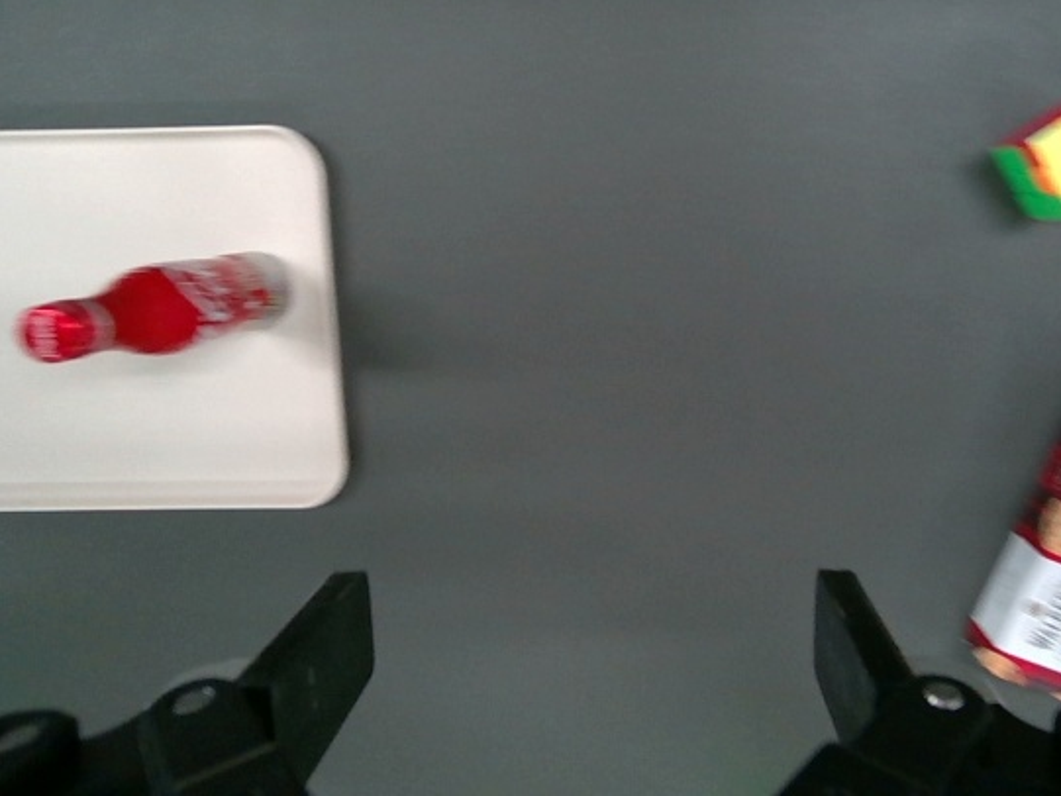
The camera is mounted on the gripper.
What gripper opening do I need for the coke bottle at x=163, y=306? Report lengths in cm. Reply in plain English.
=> In reality, the coke bottle at x=163, y=306 is 4.7 cm wide.
